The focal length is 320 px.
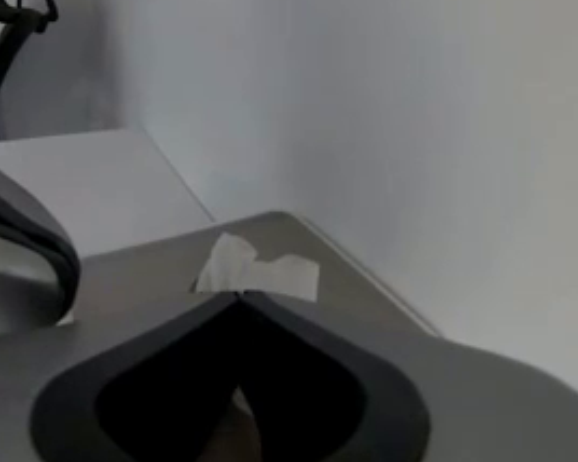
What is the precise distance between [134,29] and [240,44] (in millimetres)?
304

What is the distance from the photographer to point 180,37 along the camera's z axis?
279 mm

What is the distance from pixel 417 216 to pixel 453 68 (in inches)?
2.85

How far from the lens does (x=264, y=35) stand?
19.0 centimetres

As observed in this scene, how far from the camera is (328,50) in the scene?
0.525 feet

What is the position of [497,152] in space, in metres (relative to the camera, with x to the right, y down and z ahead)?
(0.085, -0.027, 0.121)

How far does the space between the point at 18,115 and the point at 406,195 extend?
1.053m

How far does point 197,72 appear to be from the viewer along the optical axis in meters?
0.270

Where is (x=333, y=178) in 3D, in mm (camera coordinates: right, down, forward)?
(27, -31, 193)

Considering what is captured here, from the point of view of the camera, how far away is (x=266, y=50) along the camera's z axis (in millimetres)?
194

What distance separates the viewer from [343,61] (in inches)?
6.16

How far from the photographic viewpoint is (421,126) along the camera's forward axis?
14.2 centimetres

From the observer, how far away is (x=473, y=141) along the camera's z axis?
0.417 ft

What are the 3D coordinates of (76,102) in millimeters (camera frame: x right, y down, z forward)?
(-637, -357, 793)

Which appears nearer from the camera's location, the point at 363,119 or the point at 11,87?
the point at 363,119

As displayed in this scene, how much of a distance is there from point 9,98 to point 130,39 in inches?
24.23

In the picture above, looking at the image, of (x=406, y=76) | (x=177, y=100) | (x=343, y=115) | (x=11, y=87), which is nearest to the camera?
(x=406, y=76)

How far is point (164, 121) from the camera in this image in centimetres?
36.3

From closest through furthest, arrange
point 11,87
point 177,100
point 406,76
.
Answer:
point 406,76, point 177,100, point 11,87

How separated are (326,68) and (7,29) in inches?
22.20

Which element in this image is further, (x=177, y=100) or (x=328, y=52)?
(x=177, y=100)

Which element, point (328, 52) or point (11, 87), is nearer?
point (328, 52)

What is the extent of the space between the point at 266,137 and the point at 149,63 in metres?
0.260
